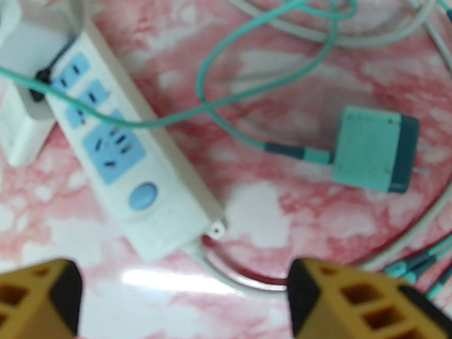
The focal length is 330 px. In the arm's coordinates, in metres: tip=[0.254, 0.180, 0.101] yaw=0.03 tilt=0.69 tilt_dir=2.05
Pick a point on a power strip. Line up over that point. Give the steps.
Power strip: pixel (144, 181)
Going straight down, the gripper lands at: (246, 224)
Gap right in the image: about -0.052 m
Gap up in the image: about 0.029 m
Image right, in the arm's axes = (cos(yaw), sin(yaw)) = (cos(0.03), sin(0.03)) = (1.000, 0.030)
Image up, in the arm's axes = (-sin(yaw), cos(yaw)) = (-0.030, 1.000)
Move = gap right * image right + gap up * image up = -0.052 * (1.000, 0.030) + 0.029 * (-0.030, 1.000) = (-0.053, 0.027) m
Goal = tip + move = (0.254, 0.180) + (-0.053, 0.027) = (0.201, 0.207) m
Distance to move = sqrt((-0.053)^2 + 0.027^2) = 0.059 m
Lined up before the move (within 0.02 m)? 0.059 >= 0.02, so no
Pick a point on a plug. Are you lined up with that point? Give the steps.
Plug: pixel (376, 146)
Going straight down, the gripper lands at: (246, 224)
Gap right in the image: about 0.072 m
Gap up in the image: about 0.042 m
Image right, in the arm's axes = (cos(yaw), sin(yaw)) = (cos(0.03), sin(0.03)) = (1.000, 0.030)
Image up, in the arm's axes = (-sin(yaw), cos(yaw)) = (-0.030, 1.000)
Move = gap right * image right + gap up * image up = 0.072 * (1.000, 0.030) + 0.042 * (-0.030, 1.000) = (0.071, 0.044) m
Goal = tip + move = (0.254, 0.180) + (0.071, 0.044) = (0.325, 0.224) m
Distance to move = sqrt(0.071^2 + 0.044^2) = 0.084 m
Lined up (within 0.02 m)? 0.084 >= 0.02, so no
